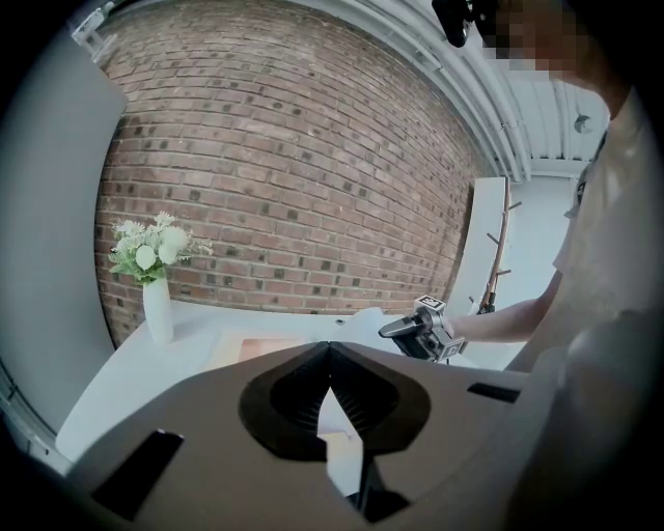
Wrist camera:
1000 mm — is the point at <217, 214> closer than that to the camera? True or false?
True.
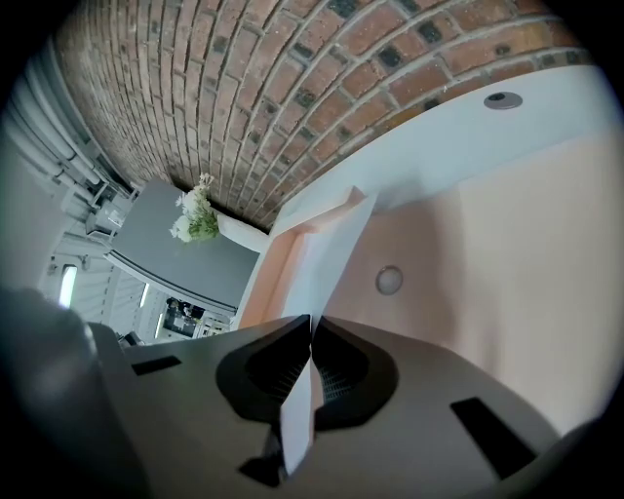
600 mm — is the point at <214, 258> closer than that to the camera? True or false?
False.
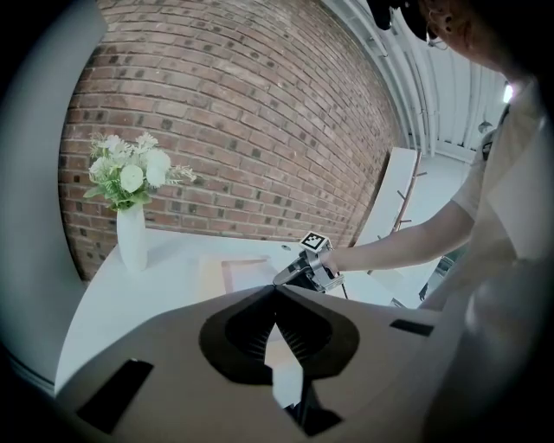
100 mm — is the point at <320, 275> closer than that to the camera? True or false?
False.
